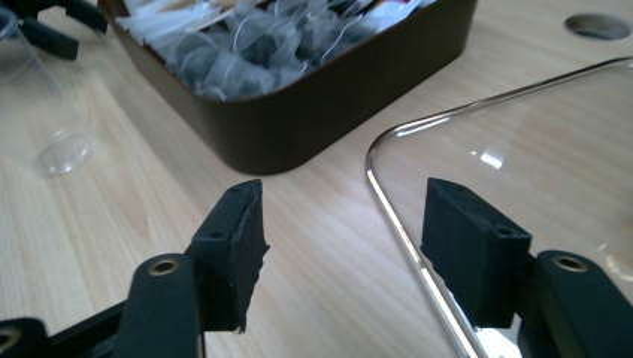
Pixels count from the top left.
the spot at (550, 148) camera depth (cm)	20.7
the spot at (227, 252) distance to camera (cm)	6.8
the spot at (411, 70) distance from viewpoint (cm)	24.2
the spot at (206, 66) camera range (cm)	21.3
